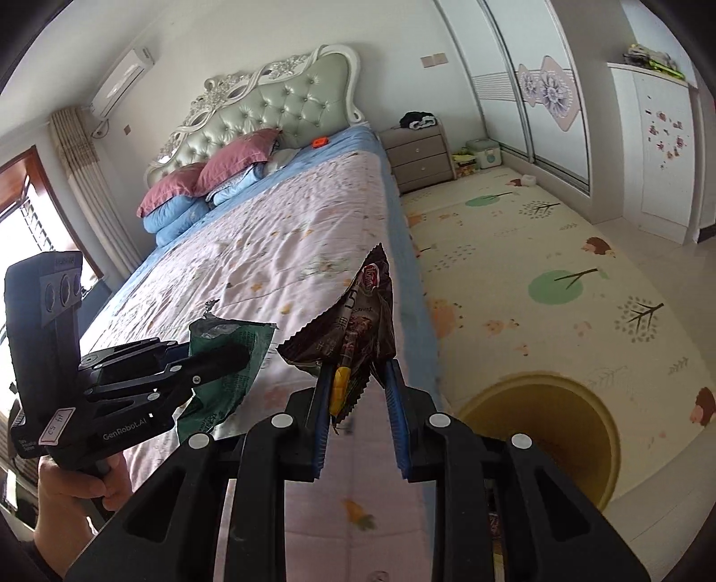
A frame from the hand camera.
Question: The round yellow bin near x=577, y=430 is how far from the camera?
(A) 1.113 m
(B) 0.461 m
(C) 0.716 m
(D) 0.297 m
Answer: D

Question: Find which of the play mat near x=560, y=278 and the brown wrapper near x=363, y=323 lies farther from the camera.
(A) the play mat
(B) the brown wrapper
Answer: A

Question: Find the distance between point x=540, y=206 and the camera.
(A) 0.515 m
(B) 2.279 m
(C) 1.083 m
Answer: C

